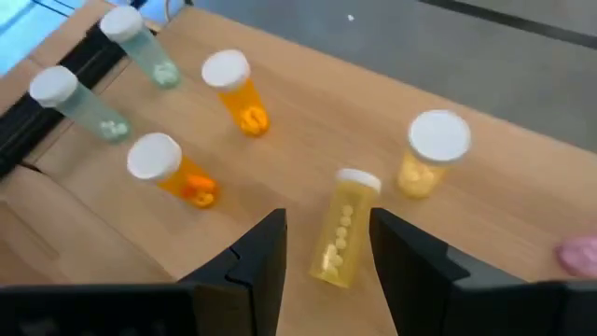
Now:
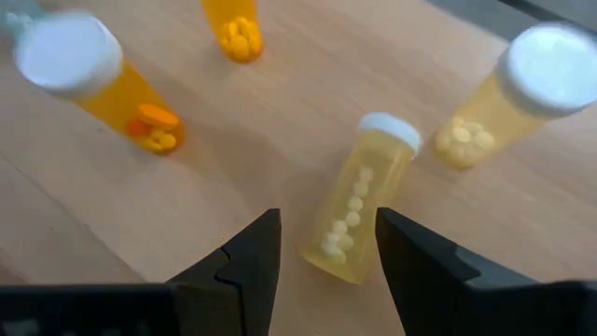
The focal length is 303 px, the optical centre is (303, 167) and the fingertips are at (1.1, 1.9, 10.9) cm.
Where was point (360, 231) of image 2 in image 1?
[346, 252]
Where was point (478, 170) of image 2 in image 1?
[431, 198]
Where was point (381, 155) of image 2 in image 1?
[355, 196]
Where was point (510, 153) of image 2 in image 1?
[450, 184]
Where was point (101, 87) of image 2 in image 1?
[171, 173]
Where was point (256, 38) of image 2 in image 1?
[264, 119]
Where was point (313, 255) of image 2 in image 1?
[314, 270]
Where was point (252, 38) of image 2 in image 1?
[261, 120]
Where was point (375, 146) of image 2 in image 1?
[349, 190]
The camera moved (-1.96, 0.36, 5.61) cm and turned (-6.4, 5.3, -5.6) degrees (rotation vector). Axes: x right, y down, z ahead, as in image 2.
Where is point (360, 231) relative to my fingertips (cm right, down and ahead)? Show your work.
Match in image 1: (346, 252)
Lens distortion: small
Without the rotation = (346, 252) rotated by (6.4, -5.3, 5.6) degrees = (310, 218)
Parallax in x = 310 - 360 = -50 px
Pixels from centre = 310 - 303 = 7 px
Depth = (focal length × move right - pixels from centre × move ahead) / parallax = (303 × (-1.96) - 7 × 5.61) / (-50) = (-593.88 - 39.27) / (-50) = -633.15 / (-50) = 12.7 cm
Right of the camera = (x - centre x) × depth / focal length = (360 - 303) × 12.7 / 303 = 2.4 cm
Down from the camera = (y - centre y) × depth / focal length = (231 - 167) × 12.7 / 303 = 2.7 cm
Offset = (right, down, depth) - fingertips = (2.4, 2.7, 12.7) - (1.1, 1.9, 10.9) = (1.3, 0.8, 1.8) cm
Would the fingertips close on that exact spot? maybe
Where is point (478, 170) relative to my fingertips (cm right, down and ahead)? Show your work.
Match in image 1: (431, 198)
Lens distortion: small
Without the rotation = (431, 198) rotated by (6.4, -5.3, 5.6) degrees = (397, 174)
Parallax in x = 397 - 478 = -81 px
Pixels from centre = 397 - 303 = 94 px
Depth = (focal length × move right - pixels from centre × move ahead) / parallax = (303 × (-1.96) - 94 × 5.61) / (-81) = (-593.88 - 527.34) / (-81) = -1121.22 / (-81) = 13.8 cm
Right of the camera = (x - centre x) × depth / focal length = (478 - 303) × 13.8 / 303 = 8.0 cm
Down from the camera = (y - centre y) × depth / focal length = (170 - 167) × 13.8 / 303 = 0.1 cm
Offset = (right, down, depth) - fingertips = (8.0, 0.1, 13.8) - (1.1, 1.9, 10.9) = (6.9, -1.8, 2.9) cm
Would the fingertips close on that exact spot? no
